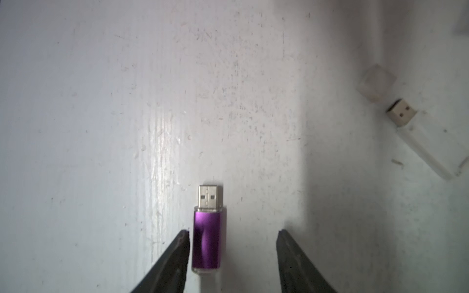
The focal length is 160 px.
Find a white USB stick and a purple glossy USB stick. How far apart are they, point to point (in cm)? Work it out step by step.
White USB stick: pixel (418, 141), depth: about 10.4 cm
Purple glossy USB stick: pixel (205, 243), depth: about 9.9 cm
Offset in the image plane: about 14.5 cm
Depth offset = 10.4 - 9.9 = 0.5 cm
Total distance = sqrt(offset in the image plane^2 + depth offset^2) = sqrt(14.5^2 + 0.5^2) = 14.5 cm
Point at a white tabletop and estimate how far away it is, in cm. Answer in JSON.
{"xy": [101, 101], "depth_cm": 11.4}
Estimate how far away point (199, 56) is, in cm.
11.6
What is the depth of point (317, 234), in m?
0.10
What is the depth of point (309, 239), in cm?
10.5
